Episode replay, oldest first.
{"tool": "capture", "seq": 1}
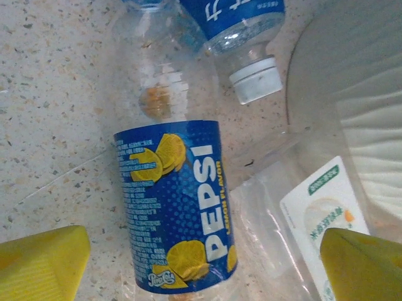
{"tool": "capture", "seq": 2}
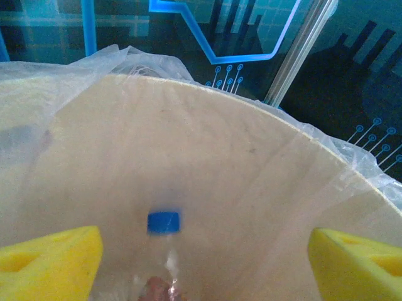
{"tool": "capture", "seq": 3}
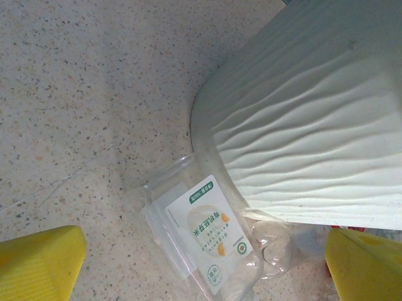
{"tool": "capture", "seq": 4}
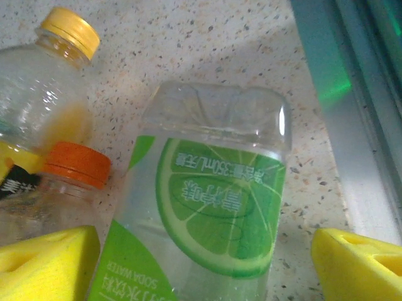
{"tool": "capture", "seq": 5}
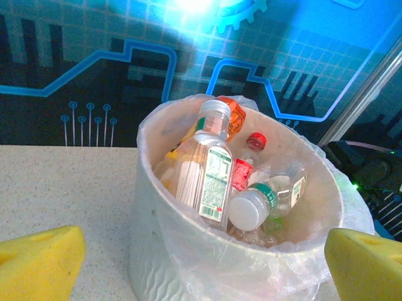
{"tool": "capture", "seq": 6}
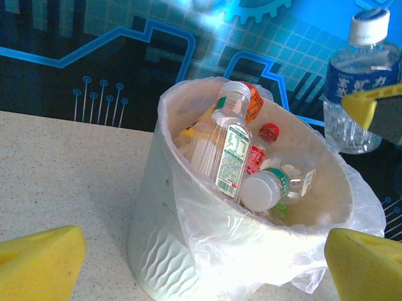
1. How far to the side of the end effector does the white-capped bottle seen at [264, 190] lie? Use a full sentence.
Measured sideways from the fingers, the position of the white-capped bottle seen at [264, 190] is 6.1 centimeters to the right.
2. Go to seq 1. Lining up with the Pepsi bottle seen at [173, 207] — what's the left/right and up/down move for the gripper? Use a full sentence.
The sideways and vertical offset from the gripper's axis to the Pepsi bottle seen at [173, 207] is 1.4 centimeters to the left and 0.0 centimeters up.
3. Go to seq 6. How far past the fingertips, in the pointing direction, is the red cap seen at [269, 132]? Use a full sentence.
Along where the gripper points, the separation between its tips and the red cap seen at [269, 132] is 30.4 centimeters.
